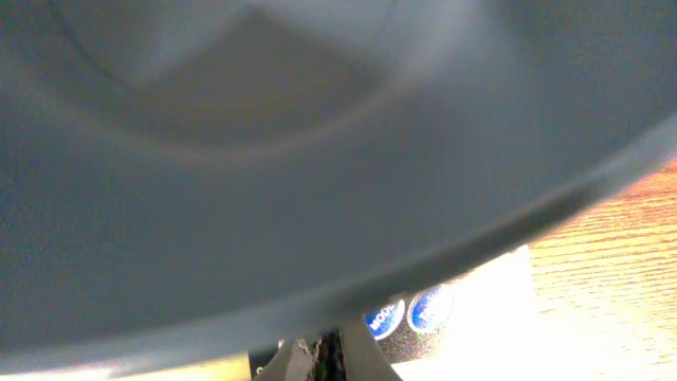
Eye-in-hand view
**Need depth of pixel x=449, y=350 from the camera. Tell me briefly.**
It's roughly 10.6cm from the lens.

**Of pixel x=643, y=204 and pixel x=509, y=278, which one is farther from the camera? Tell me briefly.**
It's pixel x=643, y=204.

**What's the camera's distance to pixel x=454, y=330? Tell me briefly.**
10.7cm or so.

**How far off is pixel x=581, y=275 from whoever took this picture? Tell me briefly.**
The camera is 13.0cm from pixel x=581, y=275.

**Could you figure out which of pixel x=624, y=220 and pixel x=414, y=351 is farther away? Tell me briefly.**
Pixel x=624, y=220 is further away.

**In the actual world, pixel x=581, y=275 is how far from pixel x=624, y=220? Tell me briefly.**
Just about 3.0cm.

